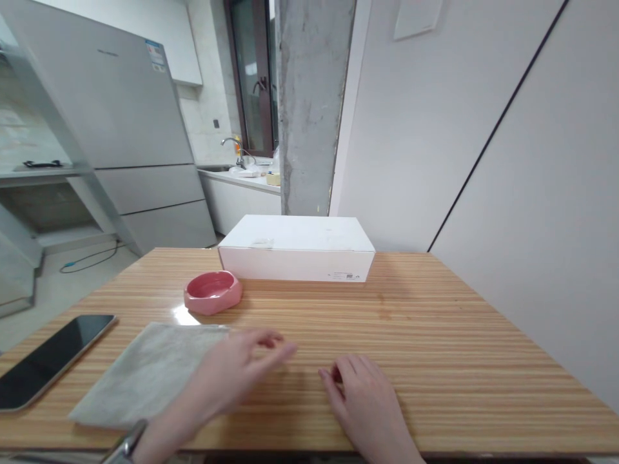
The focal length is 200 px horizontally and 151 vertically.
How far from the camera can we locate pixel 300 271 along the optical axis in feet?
1.558

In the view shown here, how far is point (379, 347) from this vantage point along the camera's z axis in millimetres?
346

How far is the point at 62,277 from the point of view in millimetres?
1575

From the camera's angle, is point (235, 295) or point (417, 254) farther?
point (417, 254)

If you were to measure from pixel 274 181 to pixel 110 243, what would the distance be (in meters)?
2.021

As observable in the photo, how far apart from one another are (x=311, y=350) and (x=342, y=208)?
0.601 meters

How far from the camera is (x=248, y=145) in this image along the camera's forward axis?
1.999 metres

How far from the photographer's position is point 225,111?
5.894 feet

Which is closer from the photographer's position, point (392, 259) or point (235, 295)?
point (235, 295)

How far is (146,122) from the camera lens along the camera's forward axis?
1079mm

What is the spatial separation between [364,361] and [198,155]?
3.014 meters

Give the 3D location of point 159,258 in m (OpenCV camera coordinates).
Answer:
(-0.421, 0.097, 0.557)

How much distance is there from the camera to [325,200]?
0.750 metres

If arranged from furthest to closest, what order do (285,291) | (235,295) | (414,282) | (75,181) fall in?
(75,181)
(414,282)
(285,291)
(235,295)

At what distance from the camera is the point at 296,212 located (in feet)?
2.912

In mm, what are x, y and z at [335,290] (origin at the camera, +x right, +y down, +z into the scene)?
(60, 180, 474)

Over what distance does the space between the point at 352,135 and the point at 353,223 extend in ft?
1.242

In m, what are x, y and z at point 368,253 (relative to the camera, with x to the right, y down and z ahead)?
(0.129, 0.062, 0.449)

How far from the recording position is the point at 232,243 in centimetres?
45.1

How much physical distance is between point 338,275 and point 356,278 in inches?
1.83

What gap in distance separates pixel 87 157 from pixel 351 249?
1.465m

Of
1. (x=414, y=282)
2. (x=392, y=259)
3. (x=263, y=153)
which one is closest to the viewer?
(x=414, y=282)

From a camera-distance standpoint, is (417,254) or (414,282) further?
(417,254)
